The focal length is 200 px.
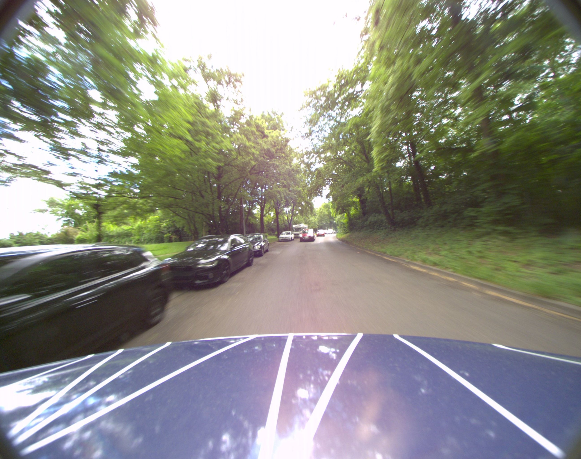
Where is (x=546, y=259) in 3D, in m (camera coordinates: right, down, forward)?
(6.64, 0.71, 5.32)

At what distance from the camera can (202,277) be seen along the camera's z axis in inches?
215

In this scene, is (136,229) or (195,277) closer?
(195,277)

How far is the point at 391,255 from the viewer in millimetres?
9715

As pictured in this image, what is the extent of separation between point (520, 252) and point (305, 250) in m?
11.0

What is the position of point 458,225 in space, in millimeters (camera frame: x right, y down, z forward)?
(8841, -344, 10846)

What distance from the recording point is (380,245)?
44.6 ft

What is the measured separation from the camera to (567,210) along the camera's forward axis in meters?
7.37

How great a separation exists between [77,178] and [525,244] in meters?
14.8

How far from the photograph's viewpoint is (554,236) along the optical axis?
6.66 meters

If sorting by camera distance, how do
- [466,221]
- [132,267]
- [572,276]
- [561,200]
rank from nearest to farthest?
[132,267] < [572,276] < [561,200] < [466,221]

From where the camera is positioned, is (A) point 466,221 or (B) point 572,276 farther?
(A) point 466,221

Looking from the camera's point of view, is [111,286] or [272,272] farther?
[272,272]

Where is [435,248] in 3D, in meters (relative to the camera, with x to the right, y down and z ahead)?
(6.27, 0.75, 8.91)

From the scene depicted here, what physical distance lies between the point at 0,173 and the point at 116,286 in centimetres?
823

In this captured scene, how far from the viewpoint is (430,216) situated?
1233 centimetres

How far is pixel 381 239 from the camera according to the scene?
1498 centimetres

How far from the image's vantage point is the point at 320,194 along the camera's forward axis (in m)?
25.3

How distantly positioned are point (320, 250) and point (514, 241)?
393 inches

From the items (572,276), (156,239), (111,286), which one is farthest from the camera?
(156,239)

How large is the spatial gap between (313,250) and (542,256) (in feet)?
35.8

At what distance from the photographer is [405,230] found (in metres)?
14.2

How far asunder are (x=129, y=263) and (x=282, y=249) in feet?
46.9
